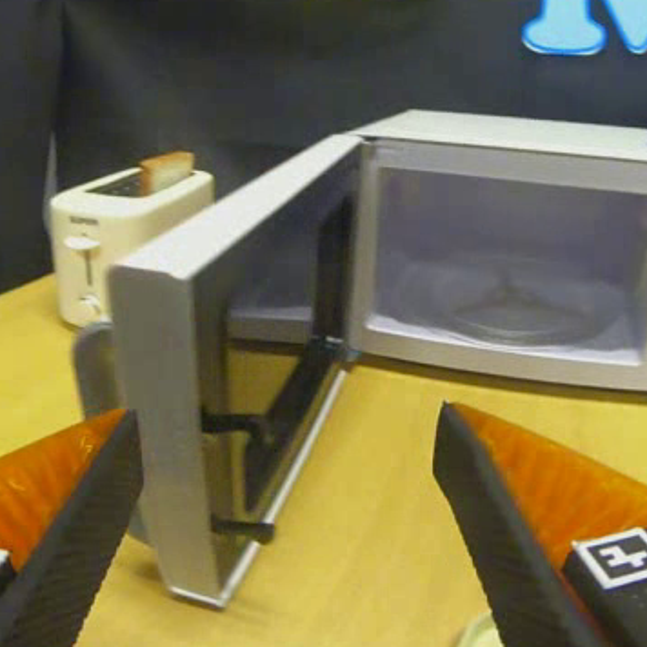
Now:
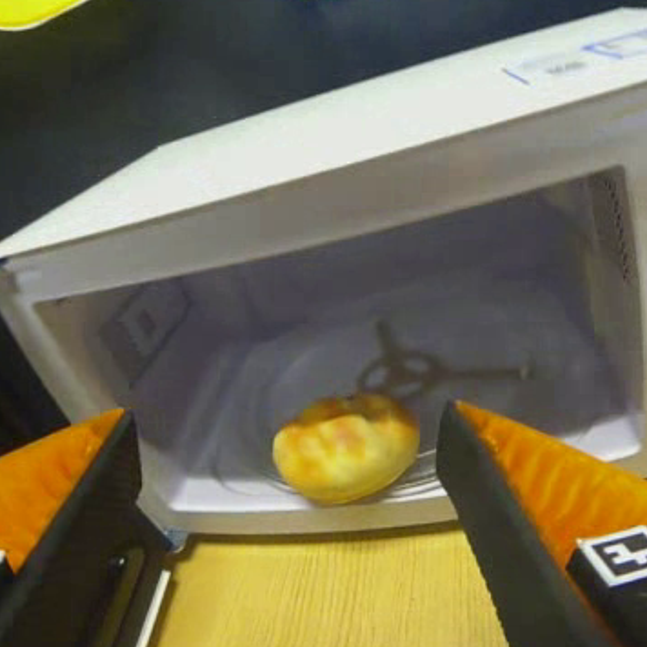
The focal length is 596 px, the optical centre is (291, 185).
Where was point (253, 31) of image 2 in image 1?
[486, 59]
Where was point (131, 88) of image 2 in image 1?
[386, 66]
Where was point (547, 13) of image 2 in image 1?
out of view
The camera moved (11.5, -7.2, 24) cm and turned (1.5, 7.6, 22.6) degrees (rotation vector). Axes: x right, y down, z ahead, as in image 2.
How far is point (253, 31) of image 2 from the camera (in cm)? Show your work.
In image 1: (486, 59)
Lens distortion: too large to triangulate
Depth by eye ~ 56.0 cm
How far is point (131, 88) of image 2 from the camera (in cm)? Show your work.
In image 1: (386, 66)
Lens distortion: too large to triangulate
Depth by eye ~ 60.7 cm
